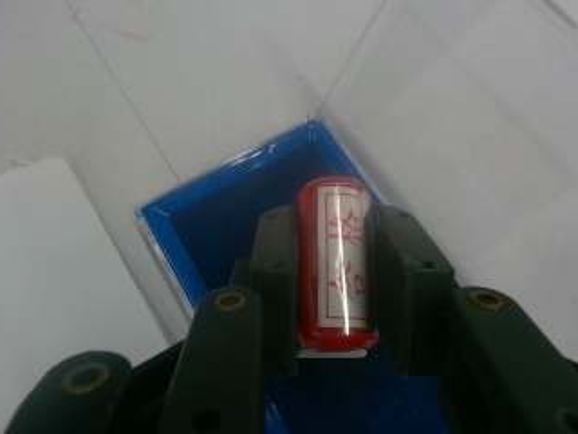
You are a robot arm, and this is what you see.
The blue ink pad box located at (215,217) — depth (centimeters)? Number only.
15.3
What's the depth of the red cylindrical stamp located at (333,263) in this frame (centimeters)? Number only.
8.9
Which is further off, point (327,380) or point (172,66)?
point (172,66)
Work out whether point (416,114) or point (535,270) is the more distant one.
point (416,114)
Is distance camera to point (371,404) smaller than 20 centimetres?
yes
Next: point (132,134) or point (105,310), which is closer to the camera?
point (105,310)
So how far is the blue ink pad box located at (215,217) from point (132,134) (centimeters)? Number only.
6.5
